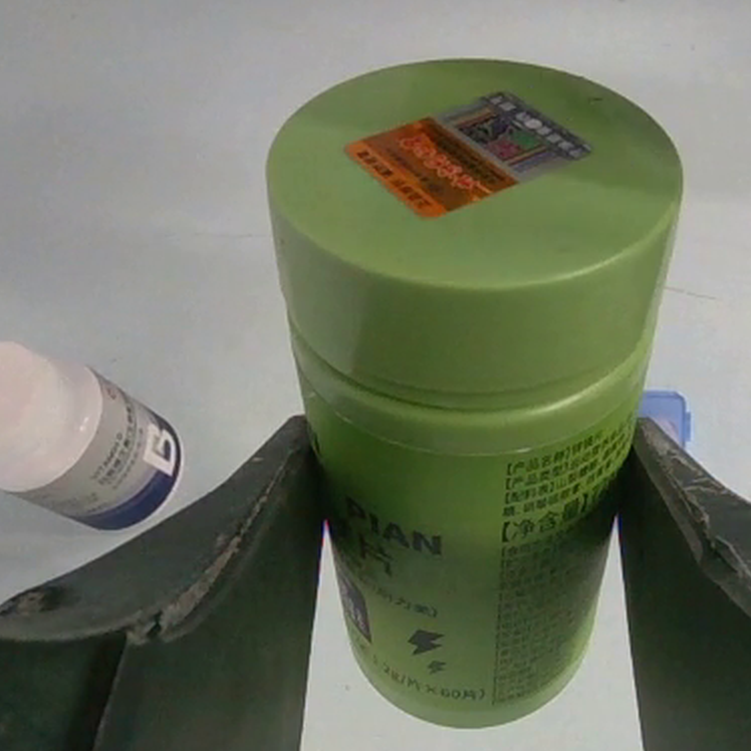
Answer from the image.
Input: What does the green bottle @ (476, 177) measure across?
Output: 4.4 cm.
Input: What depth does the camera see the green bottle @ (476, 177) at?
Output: 9.8 cm.
